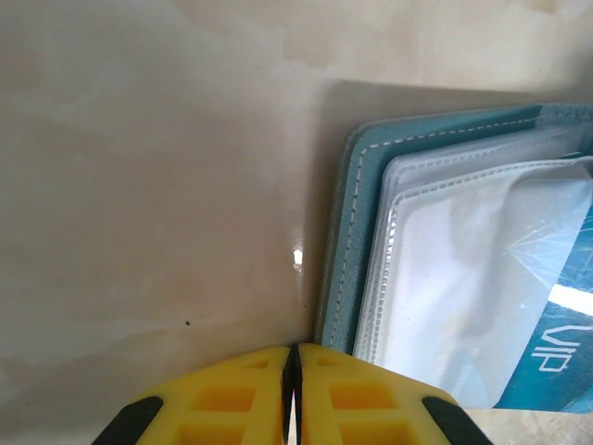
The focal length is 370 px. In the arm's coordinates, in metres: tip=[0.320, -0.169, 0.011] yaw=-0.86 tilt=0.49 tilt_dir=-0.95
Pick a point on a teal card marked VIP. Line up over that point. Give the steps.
Teal card marked VIP: at (567, 324)
Spot straight below the gripper: (293, 358)
Offset right in the image ≈ 0.071 m
Offset up in the image ≈ 0.003 m
Image right, in the arm's axes = (cos(yaw), sin(yaw)) = (cos(-0.86), sin(-0.86)) = (0.652, -0.758)
Image up, in the arm's axes = (-sin(yaw), cos(yaw)) = (0.758, 0.652)
Move = offset right · image right + offset up · image up = 0.071 · (0.652, -0.758) + 0.003 · (0.758, 0.652) = (0.049, -0.052) m
Target = tip + move = (0.320, -0.169) + (0.049, -0.052) = (0.369, -0.221) m
Distance to move = √(0.049² + (-0.052)²) = 0.071 m
Already lined up (within 0.02 m)? 0.071 ≥ 0.02, so no
